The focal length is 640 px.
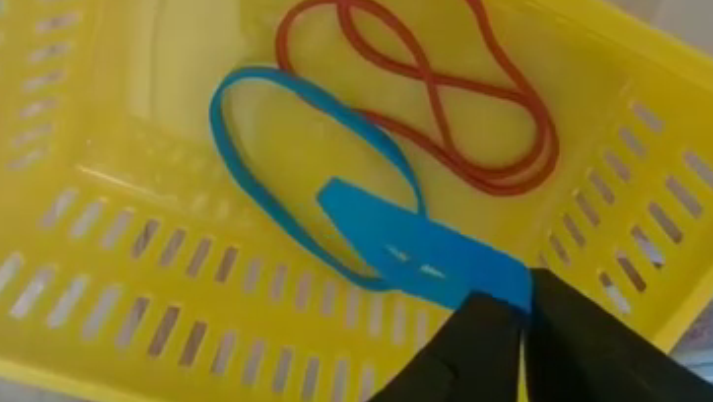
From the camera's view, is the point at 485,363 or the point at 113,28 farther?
the point at 113,28

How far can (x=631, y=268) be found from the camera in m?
0.14

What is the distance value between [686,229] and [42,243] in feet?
0.48

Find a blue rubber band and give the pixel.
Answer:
(294, 170)

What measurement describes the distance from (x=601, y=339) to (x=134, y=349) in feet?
0.37

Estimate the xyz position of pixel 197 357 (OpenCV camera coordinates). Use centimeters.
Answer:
(-3.6, 3.6, 15.8)

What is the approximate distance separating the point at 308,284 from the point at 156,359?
0.04 m

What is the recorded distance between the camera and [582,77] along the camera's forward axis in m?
0.15

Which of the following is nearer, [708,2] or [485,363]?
[485,363]

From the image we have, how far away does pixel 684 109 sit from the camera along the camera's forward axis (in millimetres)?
130

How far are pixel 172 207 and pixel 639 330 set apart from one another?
12.2 cm

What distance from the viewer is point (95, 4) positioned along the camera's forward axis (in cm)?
15.2

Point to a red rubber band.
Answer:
[420,73]

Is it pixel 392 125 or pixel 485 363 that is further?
pixel 392 125

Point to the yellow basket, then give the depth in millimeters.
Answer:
(67, 81), 156 millimeters

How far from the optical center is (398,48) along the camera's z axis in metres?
0.15

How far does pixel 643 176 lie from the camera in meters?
0.14

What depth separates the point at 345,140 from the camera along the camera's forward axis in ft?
0.55

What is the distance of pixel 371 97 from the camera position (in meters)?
0.16

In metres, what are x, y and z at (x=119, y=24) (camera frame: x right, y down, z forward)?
(-0.054, -0.041, 0.157)
